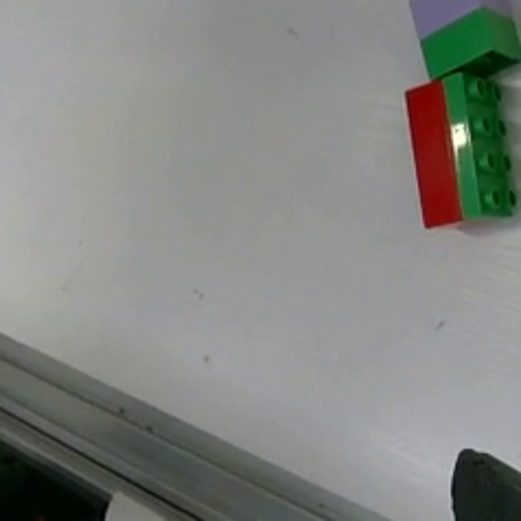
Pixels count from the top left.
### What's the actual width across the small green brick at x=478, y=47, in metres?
0.026 m.

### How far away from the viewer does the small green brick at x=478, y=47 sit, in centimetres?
36.1 cm.

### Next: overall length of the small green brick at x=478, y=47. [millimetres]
42 mm.

